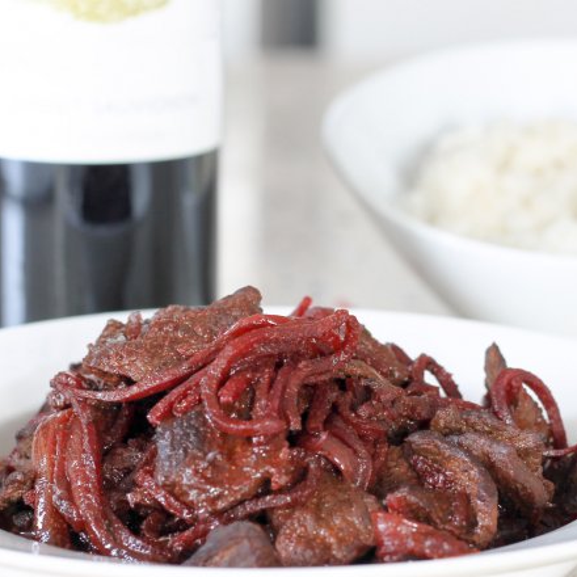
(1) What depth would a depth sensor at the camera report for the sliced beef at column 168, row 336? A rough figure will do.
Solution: 580 millimeters
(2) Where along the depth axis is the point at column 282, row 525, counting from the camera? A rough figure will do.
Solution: 544 millimeters
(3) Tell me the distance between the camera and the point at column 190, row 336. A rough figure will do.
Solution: 584 millimeters
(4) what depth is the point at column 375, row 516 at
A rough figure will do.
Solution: 536 millimeters
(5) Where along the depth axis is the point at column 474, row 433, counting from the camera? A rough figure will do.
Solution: 582 millimeters
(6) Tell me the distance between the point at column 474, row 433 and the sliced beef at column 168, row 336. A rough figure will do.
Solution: 83 millimeters
